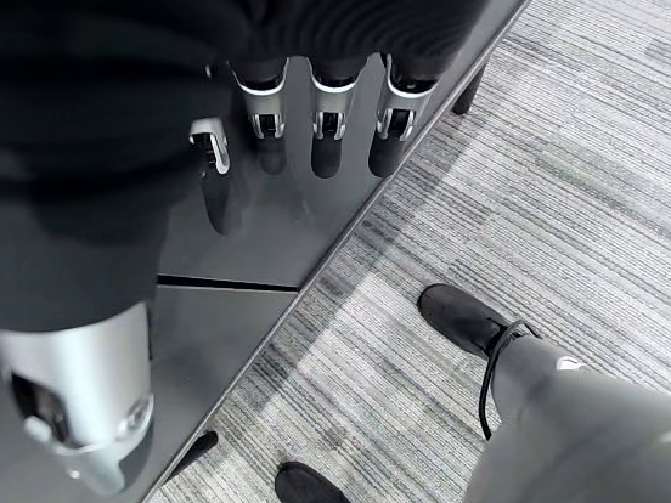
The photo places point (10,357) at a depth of 0.057 m.
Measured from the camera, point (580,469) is 0.182 m away.
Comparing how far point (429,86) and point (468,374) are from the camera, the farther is point (468,374).
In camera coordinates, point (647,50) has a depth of 0.607 m.
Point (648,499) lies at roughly 0.149 m from the camera.
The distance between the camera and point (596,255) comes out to 0.570 m.
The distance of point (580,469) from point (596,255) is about 0.467 m.
